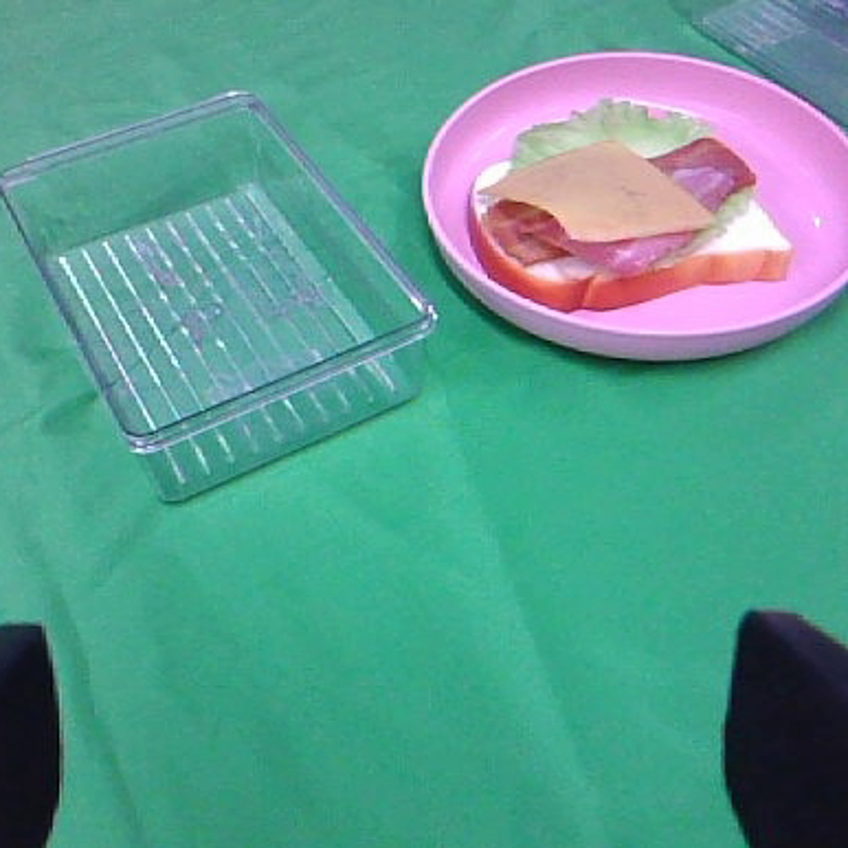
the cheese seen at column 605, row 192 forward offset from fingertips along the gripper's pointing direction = 16.0 in
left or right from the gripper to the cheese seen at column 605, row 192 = right
